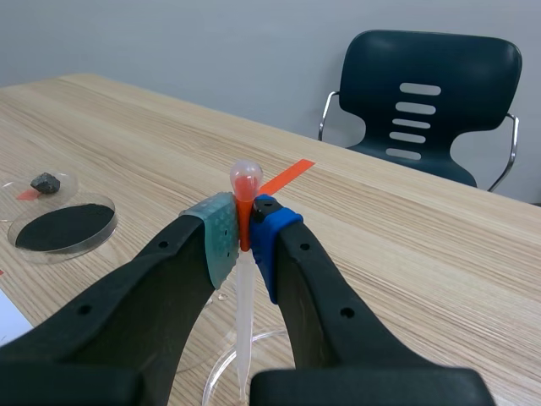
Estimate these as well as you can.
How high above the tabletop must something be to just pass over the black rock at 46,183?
2.1 centimeters
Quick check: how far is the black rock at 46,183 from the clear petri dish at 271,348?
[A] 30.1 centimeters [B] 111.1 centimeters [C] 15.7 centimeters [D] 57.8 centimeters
A
